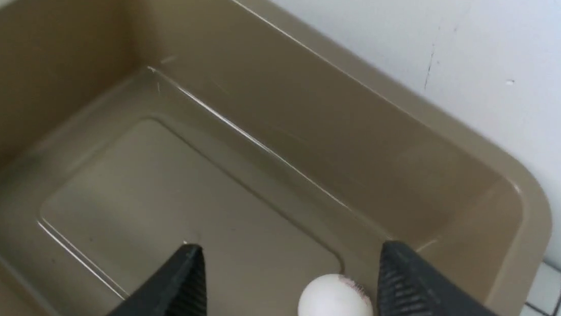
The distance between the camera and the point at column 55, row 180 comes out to 29.5 cm.
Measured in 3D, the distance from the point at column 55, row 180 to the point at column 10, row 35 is 9.1 cm.
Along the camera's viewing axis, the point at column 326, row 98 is 27.6 cm out.
